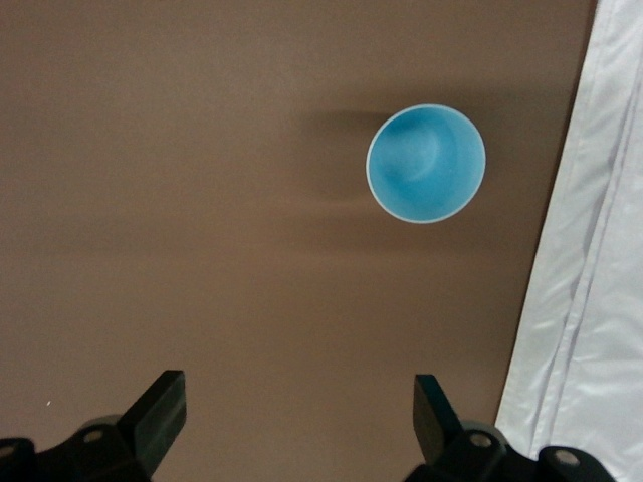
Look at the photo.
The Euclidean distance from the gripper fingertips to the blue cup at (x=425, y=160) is 0.23 m.
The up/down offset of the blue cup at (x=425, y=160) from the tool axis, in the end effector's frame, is 0.12 m up.
